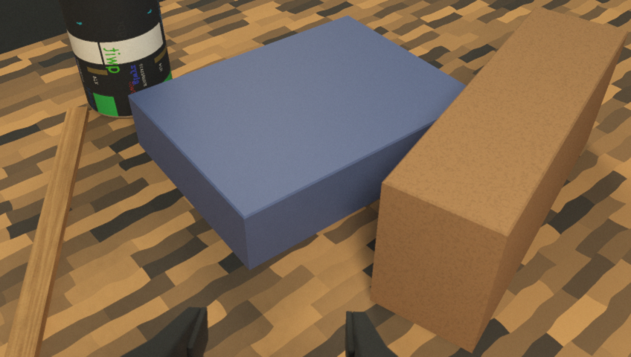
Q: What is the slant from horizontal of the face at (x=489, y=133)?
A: Roughly 0°.
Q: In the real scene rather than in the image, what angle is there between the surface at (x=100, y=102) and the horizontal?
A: Roughly 90°.
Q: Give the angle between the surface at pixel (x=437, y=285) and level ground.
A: Roughly 90°.
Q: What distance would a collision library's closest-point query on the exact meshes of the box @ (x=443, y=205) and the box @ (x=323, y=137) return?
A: Roughly 0.2 inches.
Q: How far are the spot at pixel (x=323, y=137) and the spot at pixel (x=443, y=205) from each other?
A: Roughly 4.0 inches.
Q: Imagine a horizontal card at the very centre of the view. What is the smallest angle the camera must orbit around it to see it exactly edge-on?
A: Roughly 42°.
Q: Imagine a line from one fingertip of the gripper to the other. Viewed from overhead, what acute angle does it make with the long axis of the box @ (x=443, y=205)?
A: Roughly 58°.
